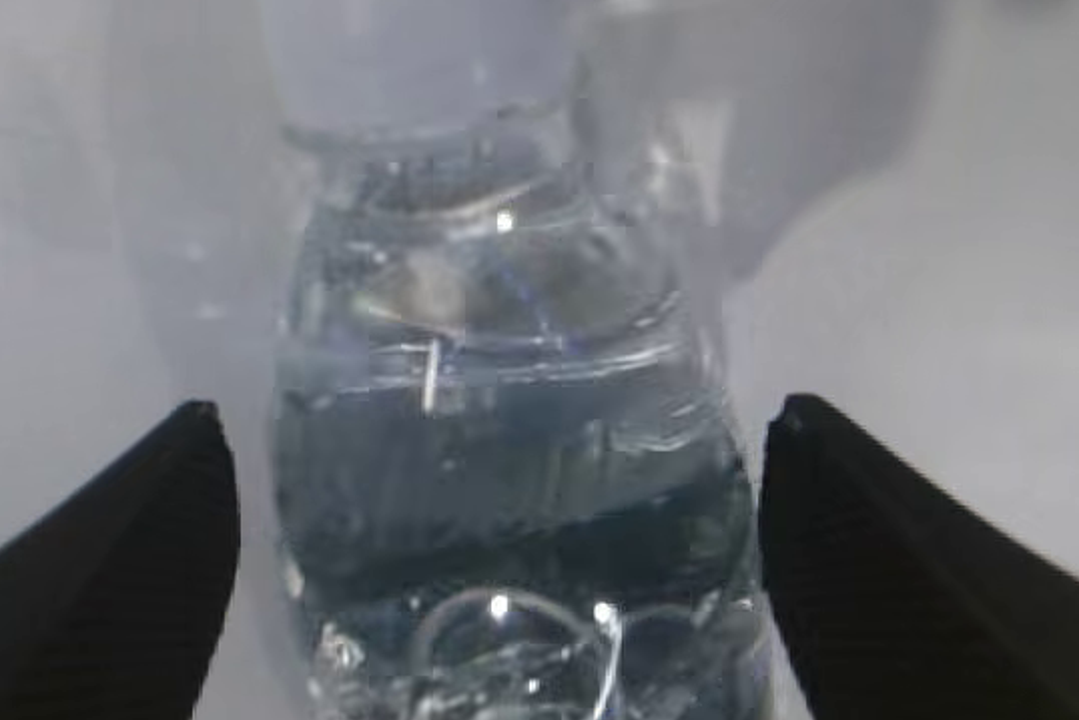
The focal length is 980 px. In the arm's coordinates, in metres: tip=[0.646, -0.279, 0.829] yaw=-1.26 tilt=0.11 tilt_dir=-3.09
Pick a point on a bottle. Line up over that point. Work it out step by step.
Bottle: at (512, 490)
Where the gripper would land: (494, 322)
Error right in the image ~ 0.003 m
Error up in the image ~ -0.022 m
Image right, in the arm's axes = (cos(yaw), sin(yaw)) = (cos(-1.26), sin(-1.26)) = (0.306, -0.952)
Image up, in the arm's axes = (-sin(yaw), cos(yaw)) = (0.952, 0.306)
Move = error right * image right + error up * image up = 0.003 * (0.306, -0.952) + (-0.022) * (0.952, 0.306) = (-0.020, -0.010) m
Target = tip + move = (0.646, -0.279) + (-0.020, -0.010) = (0.626, -0.289) m
Distance to move = sqrt((-0.020)**2 + (-0.010)**2) = 0.022 m
Already lined up (within 0.02 m)? 0.022 >= 0.02, so no
